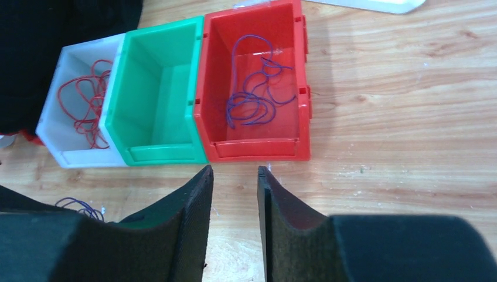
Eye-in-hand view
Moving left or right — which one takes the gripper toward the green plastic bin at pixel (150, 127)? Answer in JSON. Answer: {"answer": "left"}
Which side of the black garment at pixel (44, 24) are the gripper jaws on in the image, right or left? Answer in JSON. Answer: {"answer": "right"}
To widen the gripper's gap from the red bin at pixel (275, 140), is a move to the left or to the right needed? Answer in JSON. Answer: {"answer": "left"}
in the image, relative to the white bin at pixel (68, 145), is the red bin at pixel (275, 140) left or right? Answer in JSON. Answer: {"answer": "right"}
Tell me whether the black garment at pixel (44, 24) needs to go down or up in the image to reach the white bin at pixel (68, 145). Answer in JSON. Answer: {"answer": "down"}
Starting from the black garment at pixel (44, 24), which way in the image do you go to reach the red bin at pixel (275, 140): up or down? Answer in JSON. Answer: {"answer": "down"}
